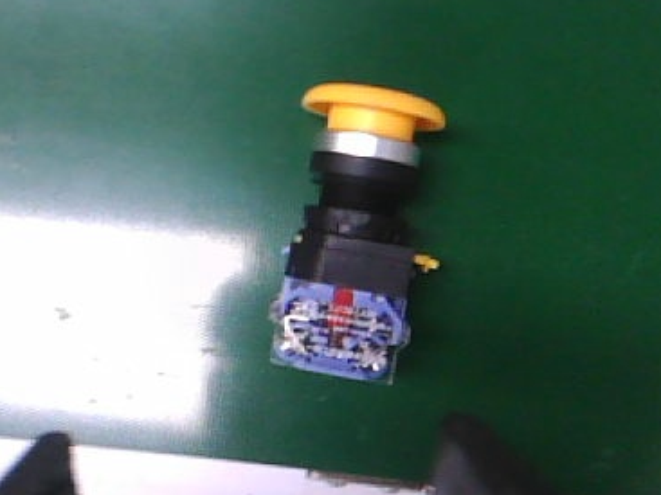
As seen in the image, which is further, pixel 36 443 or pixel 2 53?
pixel 2 53

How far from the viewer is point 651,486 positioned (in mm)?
257

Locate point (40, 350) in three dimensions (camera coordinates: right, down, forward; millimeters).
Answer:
(-84, 30, 251)

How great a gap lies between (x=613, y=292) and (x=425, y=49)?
0.087m

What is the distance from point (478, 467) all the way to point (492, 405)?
162 millimetres

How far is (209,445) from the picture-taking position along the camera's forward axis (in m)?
0.253

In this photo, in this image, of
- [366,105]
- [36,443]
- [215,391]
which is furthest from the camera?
[215,391]

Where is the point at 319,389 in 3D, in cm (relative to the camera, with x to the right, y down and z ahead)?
(-0.3, 4.1, 25.5)

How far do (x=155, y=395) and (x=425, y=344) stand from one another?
7.9cm

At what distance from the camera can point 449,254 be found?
25.9 centimetres

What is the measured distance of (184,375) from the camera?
0.832 ft

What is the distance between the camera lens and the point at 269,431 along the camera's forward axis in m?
0.254

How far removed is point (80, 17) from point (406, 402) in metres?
0.147

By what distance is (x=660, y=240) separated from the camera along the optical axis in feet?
0.858

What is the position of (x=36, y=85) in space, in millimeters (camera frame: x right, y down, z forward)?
(-86, -48, 256)

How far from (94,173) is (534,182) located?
0.127 m

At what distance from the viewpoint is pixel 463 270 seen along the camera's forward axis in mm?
259

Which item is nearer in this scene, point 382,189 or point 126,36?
point 382,189

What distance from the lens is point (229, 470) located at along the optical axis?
322 mm

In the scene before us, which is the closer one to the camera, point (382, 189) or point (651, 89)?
point (382, 189)

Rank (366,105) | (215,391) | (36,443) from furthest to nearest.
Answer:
(215,391)
(366,105)
(36,443)

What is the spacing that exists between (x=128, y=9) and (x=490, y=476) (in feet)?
0.665

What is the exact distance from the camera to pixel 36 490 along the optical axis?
0.299 feet
